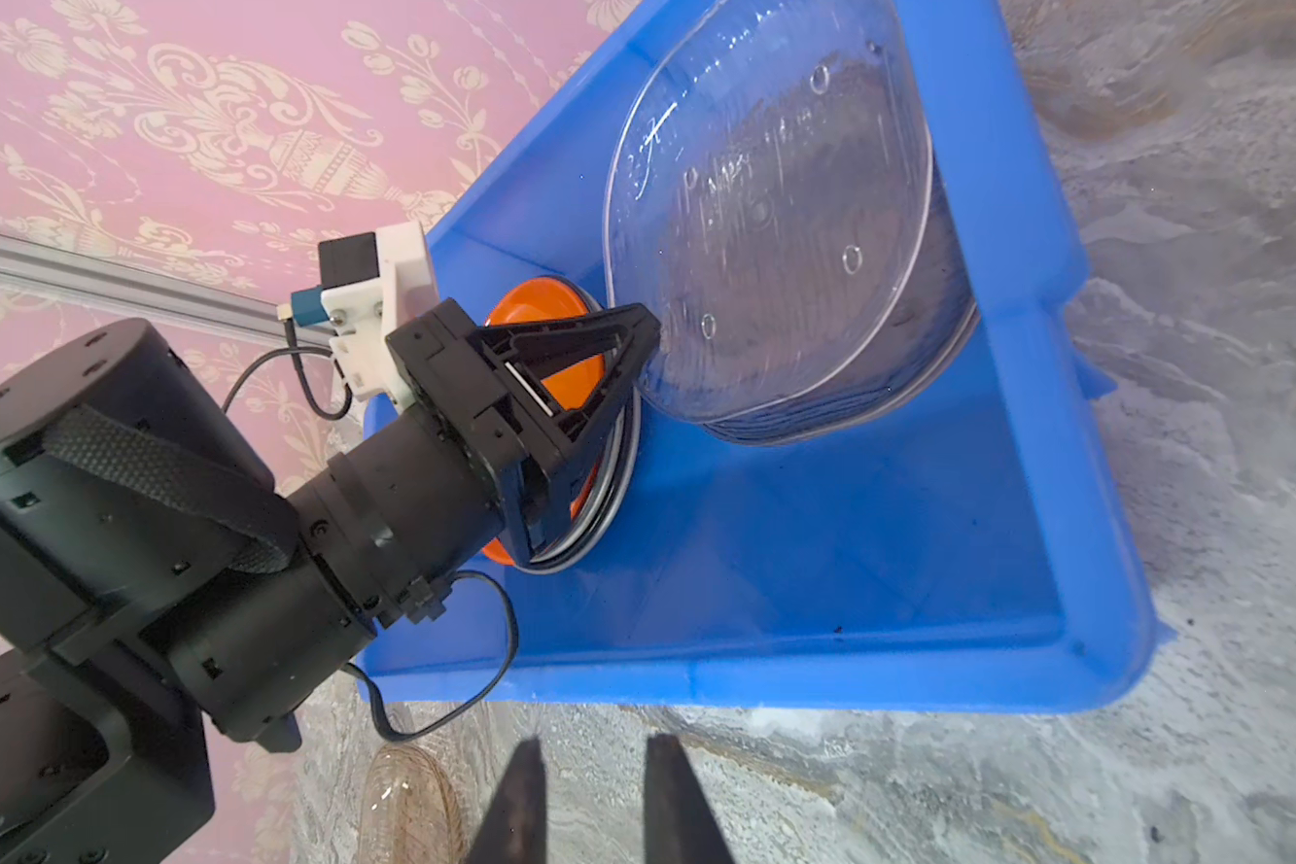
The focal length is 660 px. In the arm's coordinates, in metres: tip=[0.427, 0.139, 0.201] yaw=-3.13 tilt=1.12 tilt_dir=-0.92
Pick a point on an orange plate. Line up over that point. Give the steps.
Orange plate: pixel (538, 294)
Spot straight below the gripper: (1039, 702)
Error right in the picture ~ -0.183 m
Error up in the picture ~ 0.187 m
Picture right, in the arm's axes = (cos(yaw), sin(yaw)) = (cos(-3.13), sin(-3.13)) = (-1.000, -0.012)
Picture up, in the arm's axes = (-sin(yaw), cos(yaw)) = (0.012, -1.000)
Move = error right * picture right + error up * picture up = -0.183 * (-1.000, -0.012) + 0.187 * (0.012, -1.000) = (0.185, -0.185) m
Target = tip + move = (0.427, 0.139) + (0.185, -0.185) = (0.612, -0.046) m
Length of the move = sqrt(0.185**2 + (-0.185)**2) = 0.262 m
Lined up before the move (within 0.02 m)? 0.262 >= 0.02, so no
